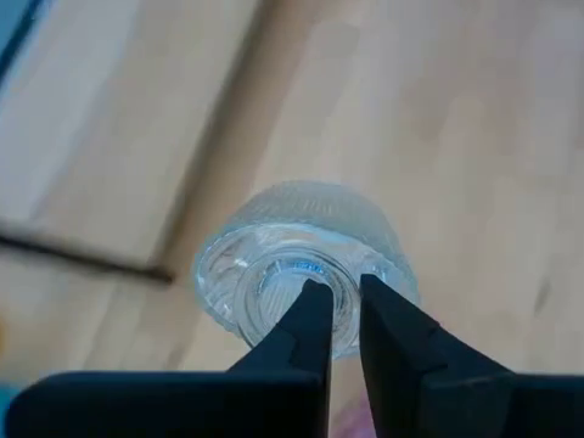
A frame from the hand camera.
the surface at 490,139 further than 20 centimeters from cam
(yes/no) yes
Guess how far the surface at 366,256 is from the lens. [centimeters] 10.9
What depth would a depth sensor at the camera report for the surface at 557,138 (centimeters)? 30.4
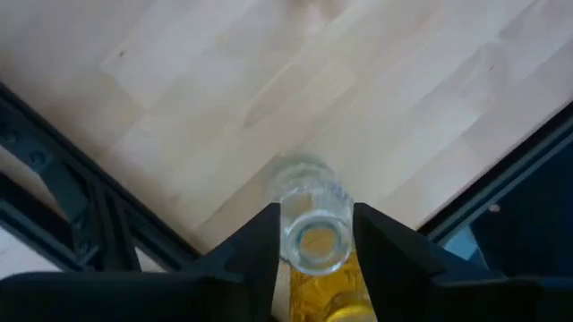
the surface at 23,158 further than 30 centimeters from cam
(yes/no) no
Guess how far the surface at 67,204 is from the lens. [centimeters] 19.4
What depth would a depth sensor at the camera report for the surface at 372,175 (centimeters)? 25.3
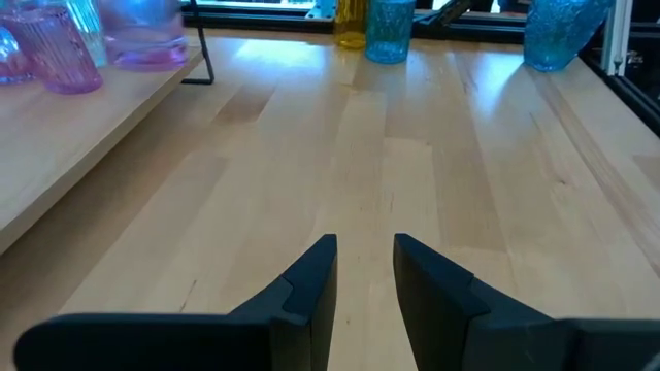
the surface at 605,26 further than 30 centimeters from cam
(yes/no) yes
Guess how far the surface at 77,64 is from the lens. [centimeters] 30.5
What depth would a depth sensor at the camera report for the surface at 31,57 (centimeters)? 29.6
